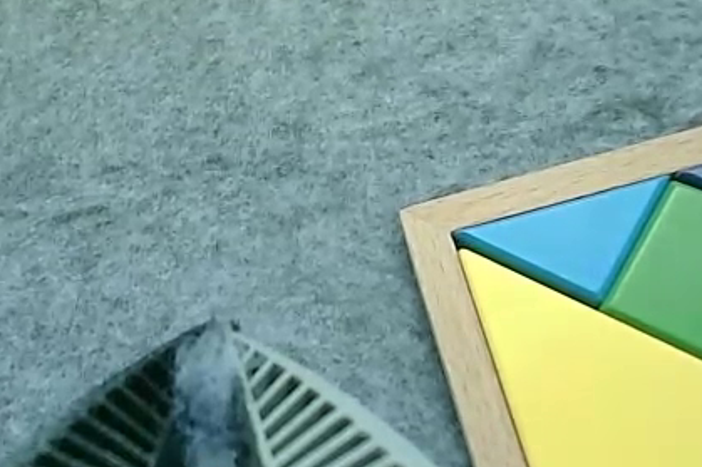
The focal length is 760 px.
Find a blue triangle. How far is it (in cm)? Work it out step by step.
Position in the image: (572, 246)
Edge pixels: (560, 204), (586, 301)
Span in the image = √((586 − 560)² + (301 − 204)²) = 100 px
Physical span ≈ 2.3 cm
Depth = focal length × physical span / span in the image = 760 × 2.3 / 100 = 17.5 cm
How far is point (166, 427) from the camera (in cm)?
11.2
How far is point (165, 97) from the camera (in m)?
0.230
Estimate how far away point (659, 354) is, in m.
0.153
